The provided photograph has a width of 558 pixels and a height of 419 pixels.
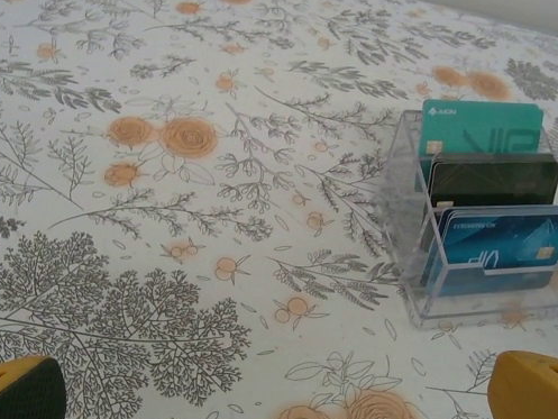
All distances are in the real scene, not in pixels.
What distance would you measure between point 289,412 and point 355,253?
4.23 inches

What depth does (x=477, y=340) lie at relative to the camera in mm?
267

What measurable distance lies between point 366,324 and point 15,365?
0.21 metres

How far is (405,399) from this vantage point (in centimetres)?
23.8

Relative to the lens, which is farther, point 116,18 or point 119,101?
point 116,18

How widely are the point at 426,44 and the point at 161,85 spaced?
27.1 centimetres

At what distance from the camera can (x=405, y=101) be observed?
0.39 metres

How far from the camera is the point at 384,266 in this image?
28.4 centimetres

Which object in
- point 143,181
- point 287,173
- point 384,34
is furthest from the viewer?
point 384,34

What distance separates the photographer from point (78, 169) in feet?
0.92

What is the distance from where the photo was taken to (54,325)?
22.3 cm

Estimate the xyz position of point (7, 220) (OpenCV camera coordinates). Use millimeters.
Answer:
(-158, 7, 250)

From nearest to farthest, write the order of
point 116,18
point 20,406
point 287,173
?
1. point 20,406
2. point 287,173
3. point 116,18

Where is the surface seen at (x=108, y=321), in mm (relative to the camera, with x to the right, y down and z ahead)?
(-90, 59, 229)

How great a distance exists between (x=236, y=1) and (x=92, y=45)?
149mm

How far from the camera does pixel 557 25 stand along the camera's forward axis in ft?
1.84

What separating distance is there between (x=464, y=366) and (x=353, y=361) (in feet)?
0.22

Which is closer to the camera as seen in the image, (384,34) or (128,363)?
(128,363)

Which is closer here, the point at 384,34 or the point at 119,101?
the point at 119,101

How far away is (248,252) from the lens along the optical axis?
0.27 meters

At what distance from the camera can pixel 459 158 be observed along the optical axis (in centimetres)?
26.4

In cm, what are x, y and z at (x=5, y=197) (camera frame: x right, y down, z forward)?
(-16.4, -0.7, 25.8)

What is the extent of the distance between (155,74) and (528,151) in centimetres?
27.5
